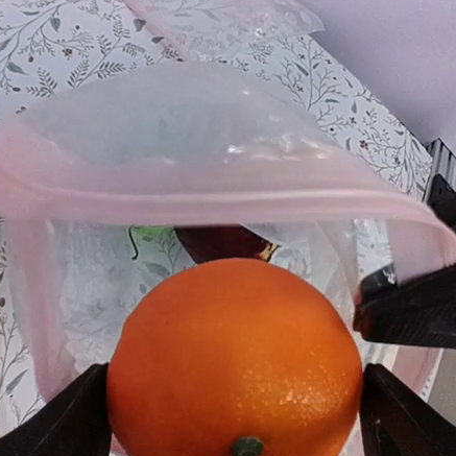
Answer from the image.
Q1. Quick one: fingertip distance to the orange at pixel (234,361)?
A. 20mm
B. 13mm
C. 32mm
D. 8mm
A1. C

